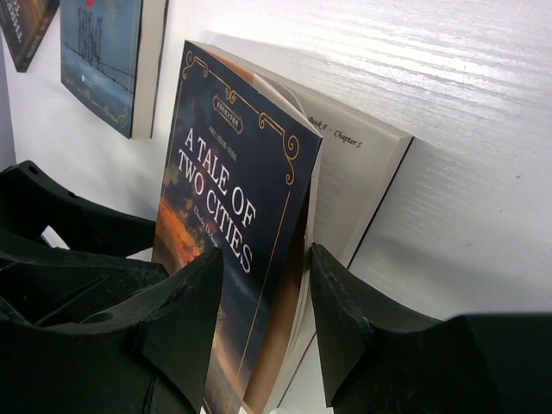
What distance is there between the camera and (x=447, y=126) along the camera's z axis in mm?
134

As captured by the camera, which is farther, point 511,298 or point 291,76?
point 291,76

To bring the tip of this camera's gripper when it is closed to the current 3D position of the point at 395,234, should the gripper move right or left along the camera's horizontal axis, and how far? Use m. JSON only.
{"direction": "right", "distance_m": 0.060}

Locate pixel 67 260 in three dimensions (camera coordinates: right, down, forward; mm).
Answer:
(-125, 31, 202)

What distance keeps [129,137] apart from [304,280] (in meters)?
0.192

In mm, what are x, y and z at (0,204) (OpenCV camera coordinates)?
(-186, -3, 227)

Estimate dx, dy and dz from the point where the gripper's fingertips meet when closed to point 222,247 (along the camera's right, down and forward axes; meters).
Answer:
(-0.023, 0.000, 0.027)

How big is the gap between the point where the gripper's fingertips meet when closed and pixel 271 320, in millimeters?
30

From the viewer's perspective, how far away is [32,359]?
0.041 metres

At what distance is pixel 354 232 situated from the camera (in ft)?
0.519

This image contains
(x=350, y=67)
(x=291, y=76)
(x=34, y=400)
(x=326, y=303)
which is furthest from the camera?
(x=291, y=76)

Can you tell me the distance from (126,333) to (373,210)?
0.402ft

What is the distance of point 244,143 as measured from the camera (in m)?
0.154

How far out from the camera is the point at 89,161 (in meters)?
0.364

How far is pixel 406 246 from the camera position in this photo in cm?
15.5

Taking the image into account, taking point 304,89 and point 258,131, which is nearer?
point 258,131

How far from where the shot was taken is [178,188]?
0.221m

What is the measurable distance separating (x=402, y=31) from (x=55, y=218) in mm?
262

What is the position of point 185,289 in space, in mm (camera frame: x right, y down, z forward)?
(-26, 22, 96)

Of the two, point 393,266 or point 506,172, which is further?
point 393,266

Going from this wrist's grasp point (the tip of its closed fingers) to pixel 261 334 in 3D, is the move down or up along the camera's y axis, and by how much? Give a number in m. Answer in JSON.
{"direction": "down", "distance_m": 0.036}

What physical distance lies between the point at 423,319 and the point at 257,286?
0.090 m

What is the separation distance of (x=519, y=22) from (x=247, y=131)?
0.106 metres

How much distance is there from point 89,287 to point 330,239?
15.2cm

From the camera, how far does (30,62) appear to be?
41.5 centimetres

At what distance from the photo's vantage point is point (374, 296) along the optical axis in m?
0.089

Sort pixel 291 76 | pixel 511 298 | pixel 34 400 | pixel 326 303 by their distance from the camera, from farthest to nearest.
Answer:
pixel 291 76 > pixel 511 298 > pixel 326 303 > pixel 34 400
